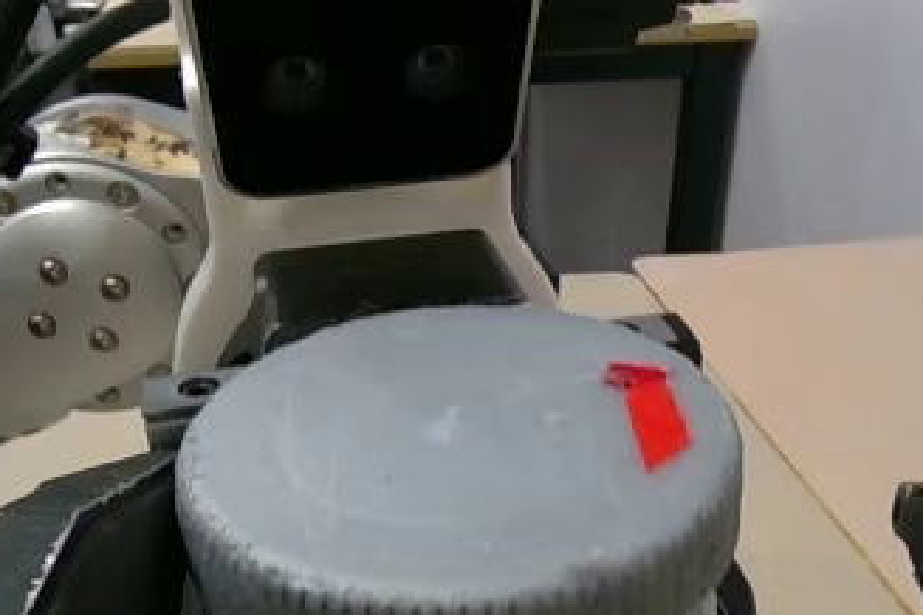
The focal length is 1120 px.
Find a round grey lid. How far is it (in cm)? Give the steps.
Location: (419, 497)
Opposite edges: (179, 499), (738, 499)
Size in pixels = 738 - 179 = 559 px
Actual size ≈ 4.2 cm
Distance = focal length * actual size / size in pixels = 1120 * 4.2 / 559 = 8.4 cm
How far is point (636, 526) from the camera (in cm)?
7.7
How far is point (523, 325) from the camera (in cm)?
10.5
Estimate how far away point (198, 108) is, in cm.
13.7
